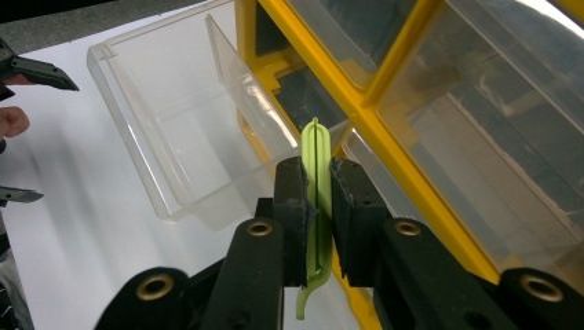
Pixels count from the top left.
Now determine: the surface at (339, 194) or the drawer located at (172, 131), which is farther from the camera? The drawer located at (172, 131).
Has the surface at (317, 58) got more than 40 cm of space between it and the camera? No.
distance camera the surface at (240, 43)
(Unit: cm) About 24.2 cm.
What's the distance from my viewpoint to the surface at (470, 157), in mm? About 119 mm.
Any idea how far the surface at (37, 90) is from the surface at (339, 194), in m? About 0.454 m.
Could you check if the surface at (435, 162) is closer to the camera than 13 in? Yes.
